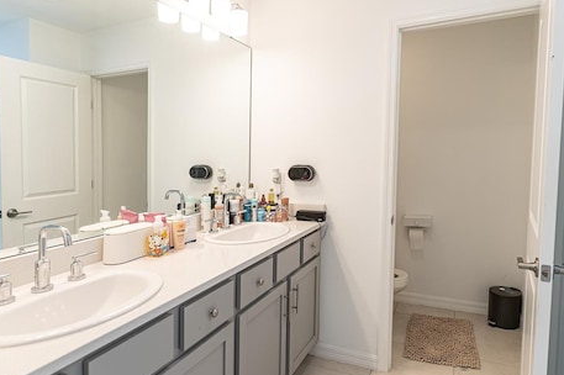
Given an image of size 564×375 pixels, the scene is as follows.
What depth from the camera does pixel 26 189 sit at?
1410mm

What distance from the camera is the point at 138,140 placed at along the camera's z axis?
6.22 ft

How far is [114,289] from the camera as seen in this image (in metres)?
1.35

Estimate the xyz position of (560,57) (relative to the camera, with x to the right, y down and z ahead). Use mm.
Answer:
(901, -419, 1236)

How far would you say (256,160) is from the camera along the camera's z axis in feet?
8.63

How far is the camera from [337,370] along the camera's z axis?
7.44ft

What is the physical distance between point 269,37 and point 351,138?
2.81 feet

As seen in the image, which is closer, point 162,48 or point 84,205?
point 84,205

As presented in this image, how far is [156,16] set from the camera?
1949mm

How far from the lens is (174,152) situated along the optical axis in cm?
213

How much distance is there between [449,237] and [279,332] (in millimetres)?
1966

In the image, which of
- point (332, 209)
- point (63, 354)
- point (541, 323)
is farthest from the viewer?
point (332, 209)

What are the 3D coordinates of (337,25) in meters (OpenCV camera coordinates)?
(0.33, -0.95, 2.34)

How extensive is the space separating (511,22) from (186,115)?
8.13ft

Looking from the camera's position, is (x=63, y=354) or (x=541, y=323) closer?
(x=63, y=354)

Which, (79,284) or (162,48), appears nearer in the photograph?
(79,284)

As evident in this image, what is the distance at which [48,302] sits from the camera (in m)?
1.17

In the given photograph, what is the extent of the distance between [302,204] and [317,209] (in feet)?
0.36

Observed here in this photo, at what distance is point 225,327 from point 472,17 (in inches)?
75.3

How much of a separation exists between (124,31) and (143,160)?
0.56 meters

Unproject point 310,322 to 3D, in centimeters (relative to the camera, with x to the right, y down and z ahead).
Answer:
(17, 80, 225)

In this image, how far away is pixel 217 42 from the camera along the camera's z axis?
240cm

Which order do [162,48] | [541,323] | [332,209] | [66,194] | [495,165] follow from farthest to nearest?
[495,165] → [332,209] → [162,48] → [66,194] → [541,323]
